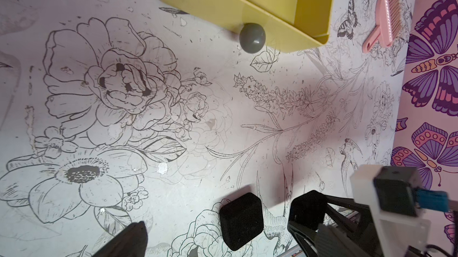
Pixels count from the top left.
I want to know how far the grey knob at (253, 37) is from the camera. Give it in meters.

It's 0.186 m away.

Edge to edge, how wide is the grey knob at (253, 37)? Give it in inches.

Close to 1.1 in.

